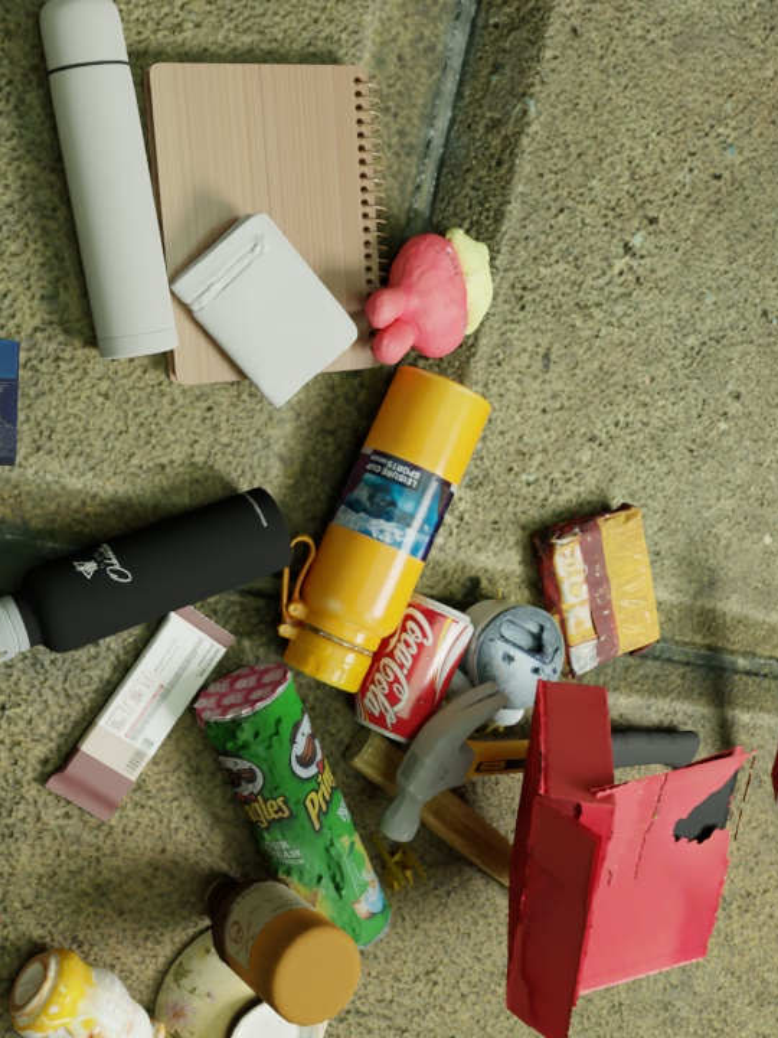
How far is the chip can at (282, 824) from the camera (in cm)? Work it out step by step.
Opposite edges: (244, 666), (362, 949)
Physical span parallel to the image plane ≈ 22.4 cm
Apparent span = sqrt((362 - 244)^2 + (949 - 666)^2) = 307 px
Focal length ≈ 1320 px
Distance = focal length * physical span / apparent span = 1320 * 22.4 / 307 = 96.3 cm
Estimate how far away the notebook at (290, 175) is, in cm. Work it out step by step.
Opposite edges: (240, 63), (240, 381)
Physical span parallel to the image plane ≈ 22.2 cm
Apparent span = 381 - 63 = 318 px
Distance = focal length * physical span / apparent span = 1320 * 22.2 / 318 = 92.2 cm
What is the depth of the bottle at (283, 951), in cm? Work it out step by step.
Opposite edges: (212, 884), (348, 1003)
Physical span parallel to the image plane ≈ 12.6 cm
Apparent span = sqrt((348 - 212)^2 + (1003 - 884)^2) = 181 px
Distance = focal length * physical span / apparent span = 1320 * 12.6 / 181 = 91.9 cm
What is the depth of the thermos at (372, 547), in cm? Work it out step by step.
Opposite edges: (460, 384), (303, 673)
Physical span parallel to the image plane ≈ 24.1 cm
Apparent span = sqrt((460 - 303)^2 + (673 - 384)^2) = 329 px
Distance = focal length * physical span / apparent span = 1320 * 24.1 / 329 = 96.7 cm
